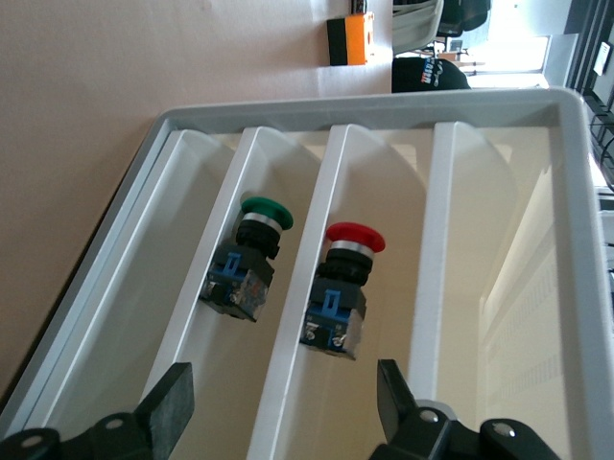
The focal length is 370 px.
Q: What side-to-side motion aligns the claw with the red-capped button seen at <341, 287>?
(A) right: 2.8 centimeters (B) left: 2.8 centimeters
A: (A) right: 2.8 centimeters
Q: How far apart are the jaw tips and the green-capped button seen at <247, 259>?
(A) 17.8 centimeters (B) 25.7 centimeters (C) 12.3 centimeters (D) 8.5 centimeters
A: (D) 8.5 centimeters
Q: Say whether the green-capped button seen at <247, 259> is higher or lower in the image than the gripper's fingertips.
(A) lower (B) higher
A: (B) higher
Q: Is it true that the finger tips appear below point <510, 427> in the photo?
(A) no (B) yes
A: (A) no
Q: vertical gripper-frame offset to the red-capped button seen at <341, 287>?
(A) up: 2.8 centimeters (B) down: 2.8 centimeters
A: (A) up: 2.8 centimeters
